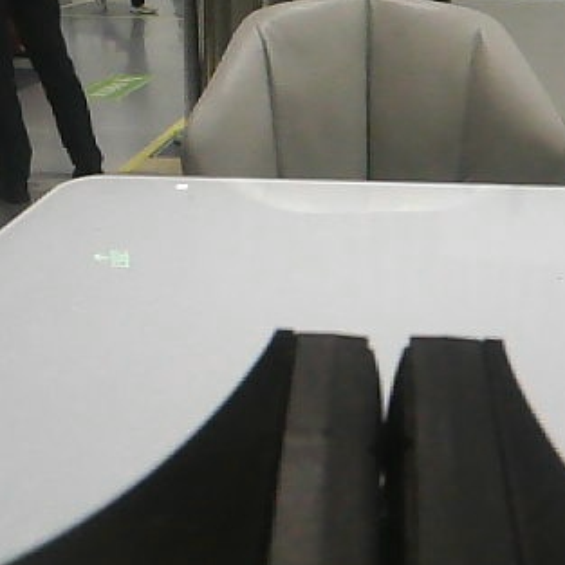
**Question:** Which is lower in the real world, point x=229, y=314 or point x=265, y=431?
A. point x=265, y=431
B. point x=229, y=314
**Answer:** B

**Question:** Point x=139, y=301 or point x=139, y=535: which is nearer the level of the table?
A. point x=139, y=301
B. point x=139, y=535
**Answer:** A

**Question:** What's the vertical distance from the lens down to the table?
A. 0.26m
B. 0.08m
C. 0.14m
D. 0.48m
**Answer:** A

